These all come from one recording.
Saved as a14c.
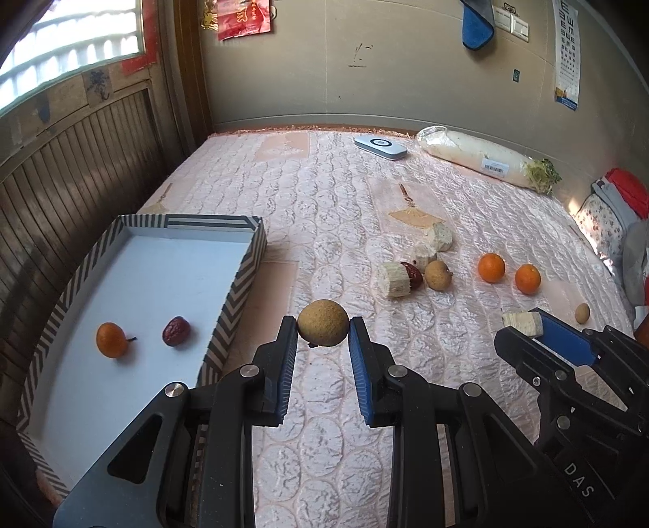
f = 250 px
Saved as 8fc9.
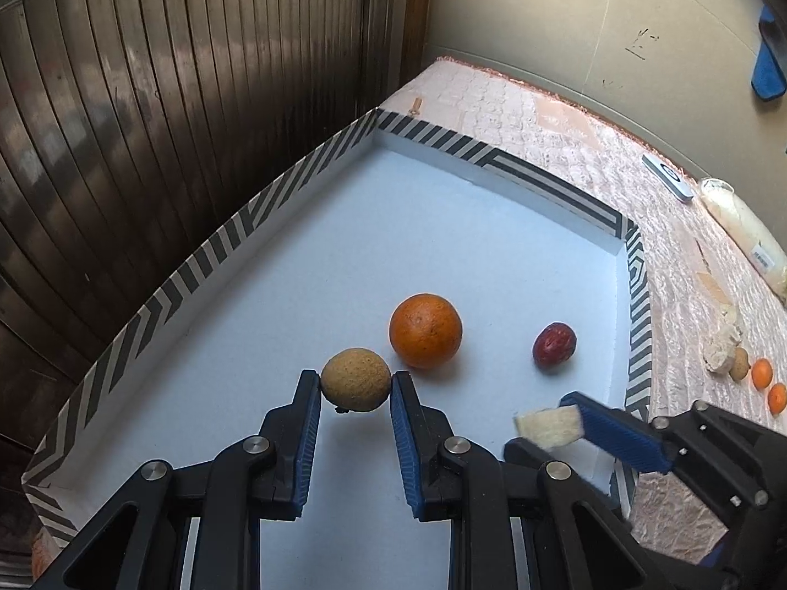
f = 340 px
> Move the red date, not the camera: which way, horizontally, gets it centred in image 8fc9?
left
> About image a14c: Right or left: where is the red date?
left
